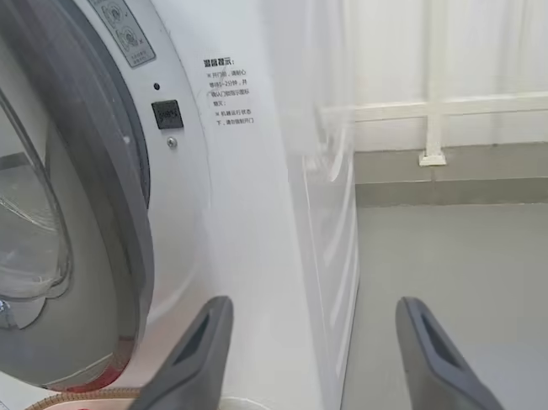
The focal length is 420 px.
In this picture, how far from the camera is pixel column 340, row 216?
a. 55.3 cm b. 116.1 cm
a. 55.3 cm
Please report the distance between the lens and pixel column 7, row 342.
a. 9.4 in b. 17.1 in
b. 17.1 in
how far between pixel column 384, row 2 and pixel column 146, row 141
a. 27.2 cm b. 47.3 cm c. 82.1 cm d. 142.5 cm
c. 82.1 cm
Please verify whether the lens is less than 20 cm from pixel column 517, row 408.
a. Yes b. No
b. No
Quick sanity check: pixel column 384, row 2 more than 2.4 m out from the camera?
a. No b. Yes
a. No
